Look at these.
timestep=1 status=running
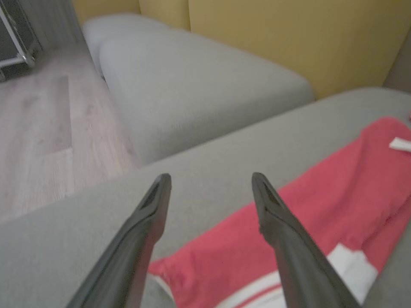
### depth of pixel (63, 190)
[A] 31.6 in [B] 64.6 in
[A] 31.6 in

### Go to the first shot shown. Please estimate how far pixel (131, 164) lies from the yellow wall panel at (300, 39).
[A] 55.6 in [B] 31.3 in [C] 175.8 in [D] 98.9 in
[B] 31.3 in

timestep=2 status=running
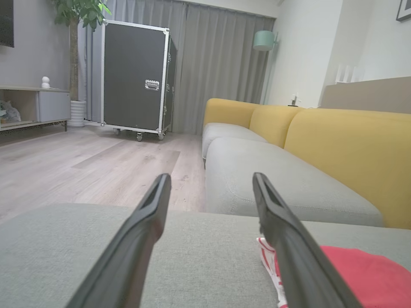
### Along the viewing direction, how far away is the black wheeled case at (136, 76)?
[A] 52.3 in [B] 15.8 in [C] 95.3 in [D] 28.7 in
[C] 95.3 in

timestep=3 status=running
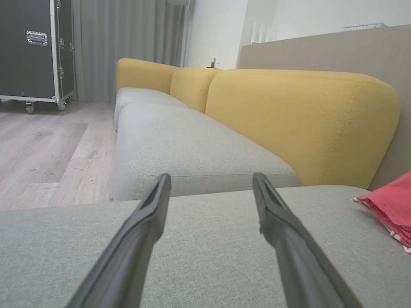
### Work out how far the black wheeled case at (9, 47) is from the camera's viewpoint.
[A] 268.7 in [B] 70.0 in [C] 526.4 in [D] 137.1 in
[B] 70.0 in

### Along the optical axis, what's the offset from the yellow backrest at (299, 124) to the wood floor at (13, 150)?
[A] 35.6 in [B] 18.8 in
[B] 18.8 in

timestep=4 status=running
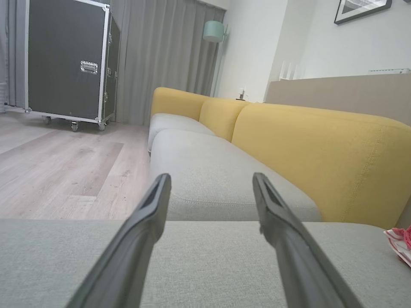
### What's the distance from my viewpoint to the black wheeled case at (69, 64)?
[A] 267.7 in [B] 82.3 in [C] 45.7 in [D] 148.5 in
[B] 82.3 in

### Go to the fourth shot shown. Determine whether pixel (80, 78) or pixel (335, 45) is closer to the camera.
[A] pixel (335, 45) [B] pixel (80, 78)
[A] pixel (335, 45)

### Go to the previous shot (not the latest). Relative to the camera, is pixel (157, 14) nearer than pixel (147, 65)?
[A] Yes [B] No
[B] No

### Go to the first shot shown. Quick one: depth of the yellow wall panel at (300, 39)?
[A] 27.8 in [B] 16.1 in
[A] 27.8 in

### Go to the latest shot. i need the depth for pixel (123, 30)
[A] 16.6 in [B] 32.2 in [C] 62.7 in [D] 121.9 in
[D] 121.9 in

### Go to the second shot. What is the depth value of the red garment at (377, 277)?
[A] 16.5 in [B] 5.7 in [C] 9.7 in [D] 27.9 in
[C] 9.7 in

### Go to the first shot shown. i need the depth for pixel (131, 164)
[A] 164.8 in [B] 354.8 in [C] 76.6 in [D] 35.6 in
[D] 35.6 in

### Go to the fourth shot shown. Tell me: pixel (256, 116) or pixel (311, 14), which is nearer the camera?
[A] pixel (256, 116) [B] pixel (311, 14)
[A] pixel (256, 116)

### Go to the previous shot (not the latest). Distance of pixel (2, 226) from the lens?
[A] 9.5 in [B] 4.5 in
[A] 9.5 in

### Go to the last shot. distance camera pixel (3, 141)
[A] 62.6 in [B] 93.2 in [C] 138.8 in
[A] 62.6 in

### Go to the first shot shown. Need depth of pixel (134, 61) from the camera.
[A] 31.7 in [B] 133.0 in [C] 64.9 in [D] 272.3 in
[A] 31.7 in

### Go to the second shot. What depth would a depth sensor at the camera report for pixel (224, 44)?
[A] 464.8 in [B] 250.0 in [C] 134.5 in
[C] 134.5 in

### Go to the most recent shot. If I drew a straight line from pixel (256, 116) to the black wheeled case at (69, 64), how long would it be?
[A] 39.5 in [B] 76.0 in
[B] 76.0 in

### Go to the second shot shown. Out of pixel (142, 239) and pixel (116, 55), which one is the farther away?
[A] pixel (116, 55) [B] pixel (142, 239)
[A] pixel (116, 55)

